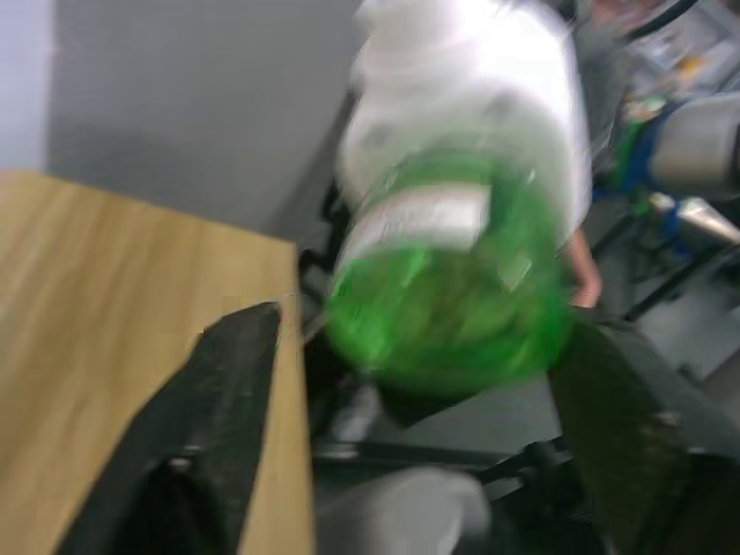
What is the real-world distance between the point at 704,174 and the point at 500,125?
0.250 m

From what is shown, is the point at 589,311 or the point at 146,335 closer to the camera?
the point at 589,311

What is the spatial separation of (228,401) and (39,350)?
1.130ft

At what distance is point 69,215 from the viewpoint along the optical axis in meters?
0.422

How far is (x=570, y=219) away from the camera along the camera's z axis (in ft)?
0.315

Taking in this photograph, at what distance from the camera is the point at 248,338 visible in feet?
0.250

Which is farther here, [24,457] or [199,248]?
[199,248]

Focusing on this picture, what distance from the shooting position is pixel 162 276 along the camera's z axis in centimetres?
42.5

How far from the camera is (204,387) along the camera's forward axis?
0.065 m

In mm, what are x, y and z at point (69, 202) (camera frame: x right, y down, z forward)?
(-287, -72, 432)

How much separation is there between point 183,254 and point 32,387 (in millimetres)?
182

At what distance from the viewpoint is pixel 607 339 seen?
7.3cm

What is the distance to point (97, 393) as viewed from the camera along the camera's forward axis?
323 millimetres

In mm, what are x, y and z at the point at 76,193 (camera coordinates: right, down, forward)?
(-288, -83, 444)

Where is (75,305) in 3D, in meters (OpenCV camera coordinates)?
(-0.237, 0.022, 0.364)

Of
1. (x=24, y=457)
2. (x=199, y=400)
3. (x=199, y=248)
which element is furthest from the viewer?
(x=199, y=248)

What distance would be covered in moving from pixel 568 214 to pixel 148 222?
1.494 ft

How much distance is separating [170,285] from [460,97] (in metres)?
0.392

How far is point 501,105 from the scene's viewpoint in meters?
0.089

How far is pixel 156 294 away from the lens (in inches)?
16.05

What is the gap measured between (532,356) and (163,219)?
47.0 centimetres

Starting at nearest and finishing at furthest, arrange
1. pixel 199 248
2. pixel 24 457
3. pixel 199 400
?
1. pixel 199 400
2. pixel 24 457
3. pixel 199 248
